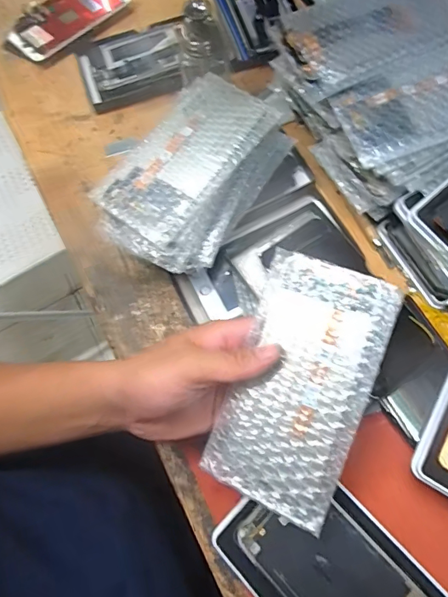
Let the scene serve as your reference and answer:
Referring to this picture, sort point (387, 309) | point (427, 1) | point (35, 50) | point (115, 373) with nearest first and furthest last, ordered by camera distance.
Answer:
1. point (387, 309)
2. point (115, 373)
3. point (427, 1)
4. point (35, 50)

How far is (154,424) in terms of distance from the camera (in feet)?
1.062

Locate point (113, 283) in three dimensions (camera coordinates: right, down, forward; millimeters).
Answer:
(-109, -17, 446)

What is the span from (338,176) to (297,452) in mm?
267

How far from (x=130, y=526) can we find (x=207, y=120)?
36.0 centimetres

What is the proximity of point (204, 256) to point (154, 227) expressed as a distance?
0.051 meters

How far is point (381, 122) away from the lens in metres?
0.355

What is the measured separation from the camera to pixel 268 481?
31.0 cm

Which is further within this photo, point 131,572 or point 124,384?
point 131,572

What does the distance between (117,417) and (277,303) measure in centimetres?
13.9

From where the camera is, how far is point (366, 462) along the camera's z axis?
1.205 feet

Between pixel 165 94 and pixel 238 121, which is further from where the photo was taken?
pixel 165 94

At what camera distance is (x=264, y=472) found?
1.021ft

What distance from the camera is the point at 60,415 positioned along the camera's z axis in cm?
33.8

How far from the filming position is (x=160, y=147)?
0.389 metres

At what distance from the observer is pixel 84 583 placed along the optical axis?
31.0 centimetres

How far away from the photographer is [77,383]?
33.5 centimetres

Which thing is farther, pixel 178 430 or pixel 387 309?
pixel 178 430

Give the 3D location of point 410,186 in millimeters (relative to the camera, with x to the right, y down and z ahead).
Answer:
(165, -99, 366)

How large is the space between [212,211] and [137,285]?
115 mm

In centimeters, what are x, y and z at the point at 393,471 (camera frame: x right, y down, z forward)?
(14.1, 14.2, 36.2)

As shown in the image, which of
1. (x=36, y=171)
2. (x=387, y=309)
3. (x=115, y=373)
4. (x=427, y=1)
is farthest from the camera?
(x=36, y=171)

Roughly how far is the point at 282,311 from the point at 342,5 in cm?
29.6
